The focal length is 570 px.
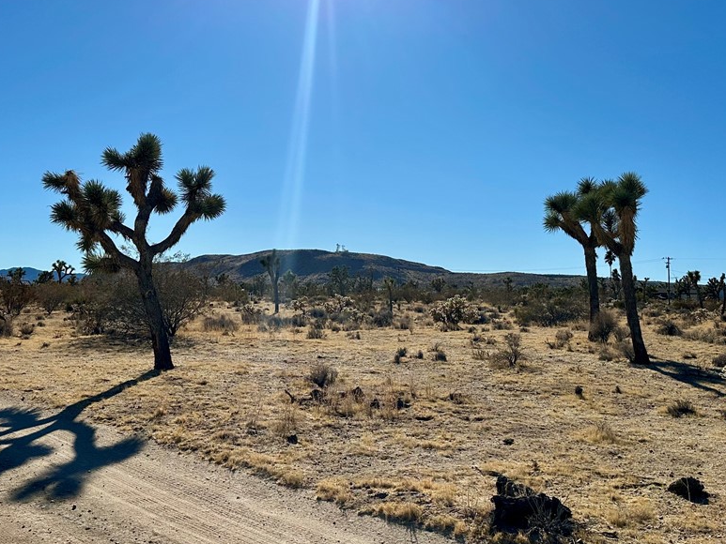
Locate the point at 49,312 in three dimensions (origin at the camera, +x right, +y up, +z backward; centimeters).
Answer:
(-1902, -247, -3404)

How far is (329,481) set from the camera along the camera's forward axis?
701 centimetres

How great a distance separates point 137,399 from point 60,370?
473 centimetres

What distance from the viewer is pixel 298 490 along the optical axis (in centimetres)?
684

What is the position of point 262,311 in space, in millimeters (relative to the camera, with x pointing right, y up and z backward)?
(-6573, -2588, -36997)

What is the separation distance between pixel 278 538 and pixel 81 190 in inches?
483

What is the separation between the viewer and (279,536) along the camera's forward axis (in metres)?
5.59

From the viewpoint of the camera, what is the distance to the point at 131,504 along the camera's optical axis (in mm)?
6319

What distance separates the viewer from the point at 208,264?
27991 mm

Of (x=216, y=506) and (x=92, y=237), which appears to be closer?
(x=216, y=506)

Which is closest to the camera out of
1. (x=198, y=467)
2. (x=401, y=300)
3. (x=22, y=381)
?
(x=198, y=467)

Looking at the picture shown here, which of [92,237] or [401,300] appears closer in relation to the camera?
[92,237]

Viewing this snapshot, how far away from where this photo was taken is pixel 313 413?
10487mm

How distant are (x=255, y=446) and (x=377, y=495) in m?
2.49

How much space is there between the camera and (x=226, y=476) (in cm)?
723

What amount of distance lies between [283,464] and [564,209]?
768 inches

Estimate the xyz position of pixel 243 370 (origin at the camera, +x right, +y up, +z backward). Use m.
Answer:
(-3.10, -2.56, -14.77)

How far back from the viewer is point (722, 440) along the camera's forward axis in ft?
29.6

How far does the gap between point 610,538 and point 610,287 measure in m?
52.8

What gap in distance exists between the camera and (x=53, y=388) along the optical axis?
12.5 metres

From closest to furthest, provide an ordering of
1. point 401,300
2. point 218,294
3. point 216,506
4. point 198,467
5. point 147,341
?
point 216,506 → point 198,467 → point 147,341 → point 218,294 → point 401,300

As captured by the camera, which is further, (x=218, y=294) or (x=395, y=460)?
(x=218, y=294)

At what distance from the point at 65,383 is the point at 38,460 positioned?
5880mm
